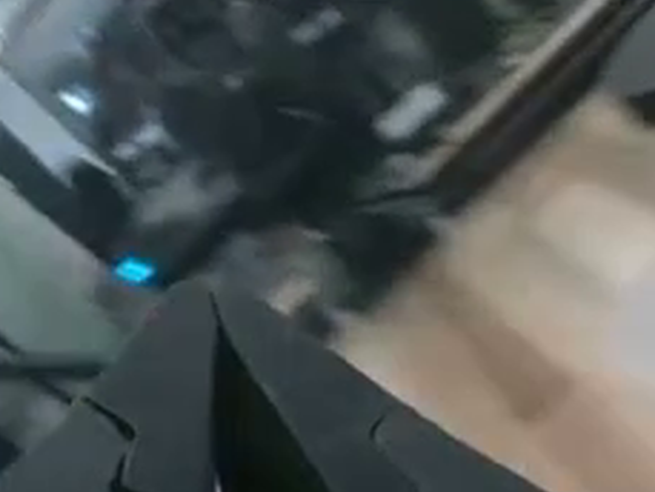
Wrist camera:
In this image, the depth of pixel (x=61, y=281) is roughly 4.42 m.
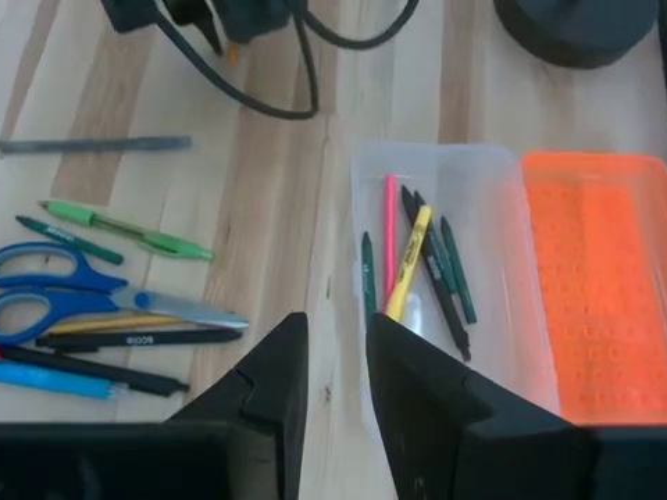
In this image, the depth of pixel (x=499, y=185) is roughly 0.39 m.
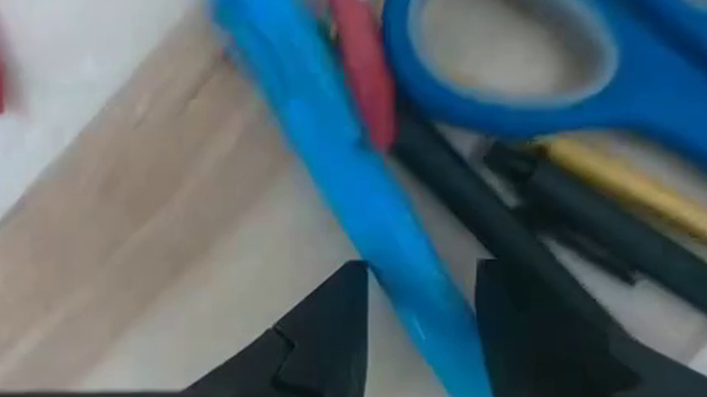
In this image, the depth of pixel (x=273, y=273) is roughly 0.12 m.
